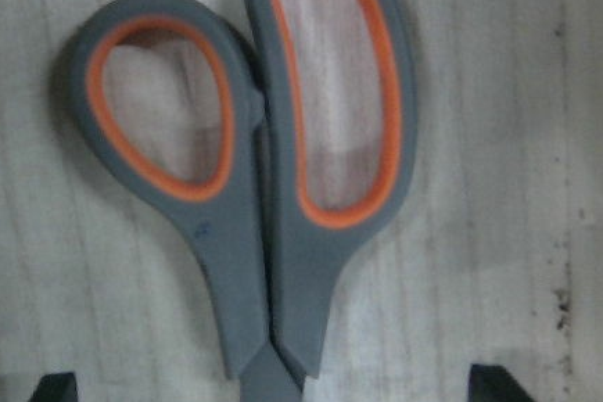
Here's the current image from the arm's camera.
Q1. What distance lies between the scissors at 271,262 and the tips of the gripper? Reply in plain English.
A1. The straight-line distance between the gripper tips and the scissors at 271,262 is 31 mm.

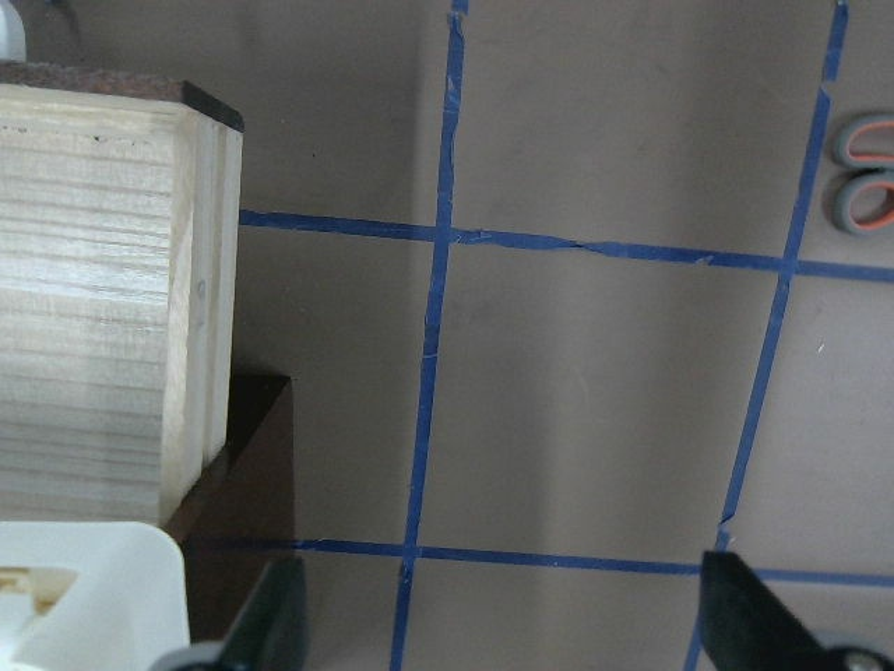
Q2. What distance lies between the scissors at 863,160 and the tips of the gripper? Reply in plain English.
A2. The straight-line distance between the gripper tips and the scissors at 863,160 is 401 mm.

